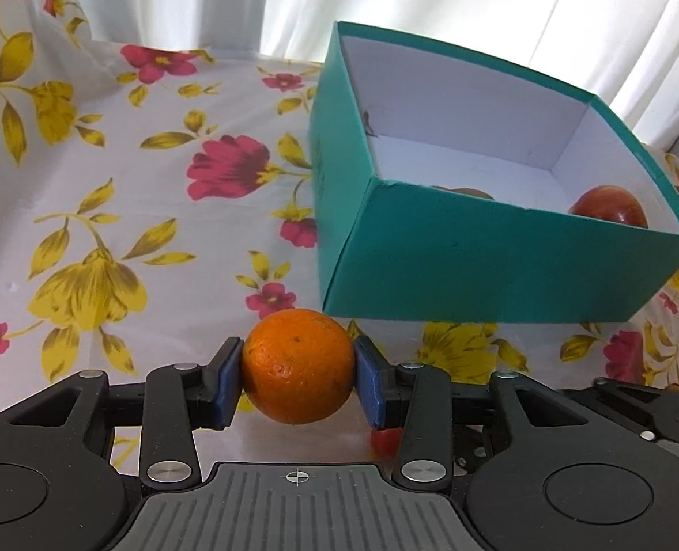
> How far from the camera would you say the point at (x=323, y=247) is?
Looks like 27.3 cm.
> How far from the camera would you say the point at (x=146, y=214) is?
Looks like 27.6 cm.
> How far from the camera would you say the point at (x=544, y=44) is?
Looks like 46.8 cm.
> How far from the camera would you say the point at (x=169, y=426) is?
Looks like 7.3 cm.
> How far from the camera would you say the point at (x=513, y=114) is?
Looks like 38.2 cm.
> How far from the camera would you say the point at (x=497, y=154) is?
Looks like 42.3 cm.
